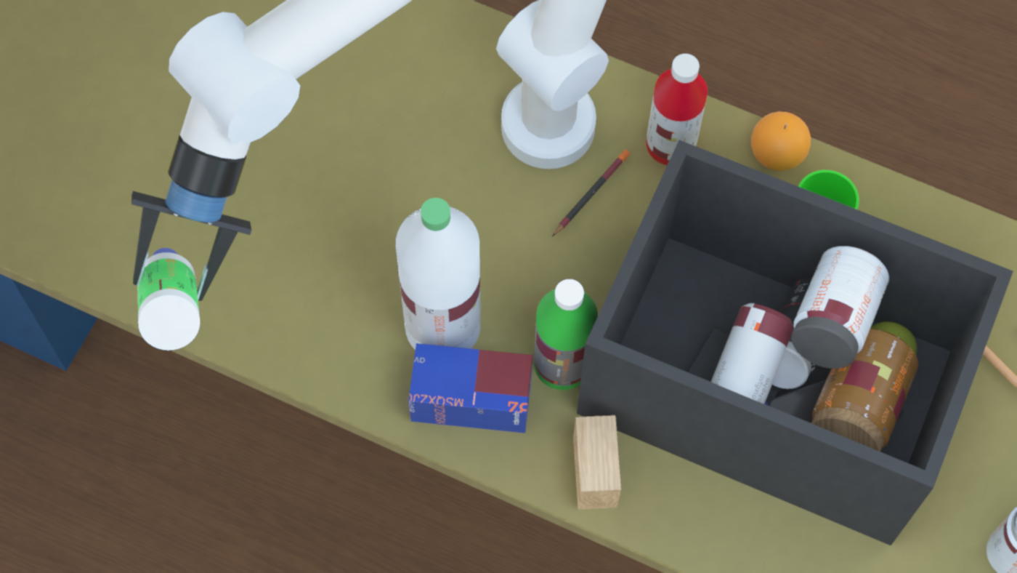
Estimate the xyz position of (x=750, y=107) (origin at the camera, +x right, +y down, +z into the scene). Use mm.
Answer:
(429, -318, 3339)

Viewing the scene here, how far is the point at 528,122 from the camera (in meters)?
2.231

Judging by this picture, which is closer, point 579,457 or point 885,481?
point 885,481

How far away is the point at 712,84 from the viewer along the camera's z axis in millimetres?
3356

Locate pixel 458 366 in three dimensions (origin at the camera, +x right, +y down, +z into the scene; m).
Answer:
(-0.055, 0.089, 2.095)

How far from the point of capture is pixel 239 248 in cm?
222.7

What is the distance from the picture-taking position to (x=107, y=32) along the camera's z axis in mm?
2341

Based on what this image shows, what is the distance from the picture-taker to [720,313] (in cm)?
219.7

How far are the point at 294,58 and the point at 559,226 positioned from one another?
0.536 metres

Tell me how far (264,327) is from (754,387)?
22.76 inches

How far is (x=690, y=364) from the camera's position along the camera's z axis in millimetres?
2171

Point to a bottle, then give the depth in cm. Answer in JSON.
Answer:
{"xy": [439, 276], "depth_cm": 195.6}

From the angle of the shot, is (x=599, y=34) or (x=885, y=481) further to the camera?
(x=599, y=34)

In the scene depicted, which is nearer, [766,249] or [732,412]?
[732,412]

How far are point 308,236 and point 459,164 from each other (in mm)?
203

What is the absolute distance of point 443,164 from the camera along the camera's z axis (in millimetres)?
2273

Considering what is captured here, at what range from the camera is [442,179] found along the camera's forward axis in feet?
7.431

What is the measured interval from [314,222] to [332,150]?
3.84 inches
